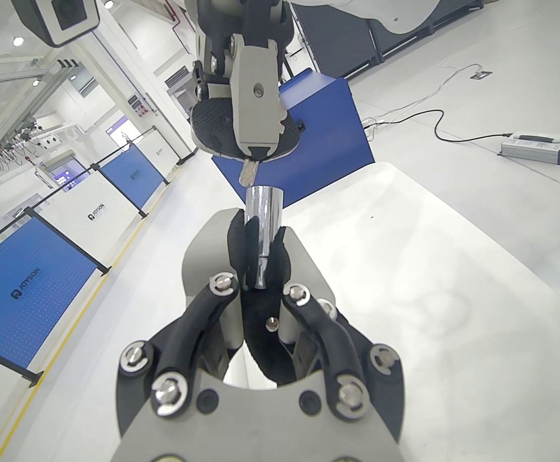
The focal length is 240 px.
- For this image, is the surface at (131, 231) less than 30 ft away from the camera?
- Yep.
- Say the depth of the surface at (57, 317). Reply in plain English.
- From the lens, the surface at (57, 317) is about 8 ft away.
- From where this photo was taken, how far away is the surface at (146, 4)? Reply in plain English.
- The z-distance from the camera to the surface at (146, 4) is 17 ft.
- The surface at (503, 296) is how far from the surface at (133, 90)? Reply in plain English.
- The estimated distance from the surface at (503, 296) to the surface at (133, 90) is 23 ft.
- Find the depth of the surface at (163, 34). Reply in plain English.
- From the lens, the surface at (163, 34) is about 19 ft away.
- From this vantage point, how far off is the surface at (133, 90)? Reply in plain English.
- The surface at (133, 90) sits 17 ft from the camera.
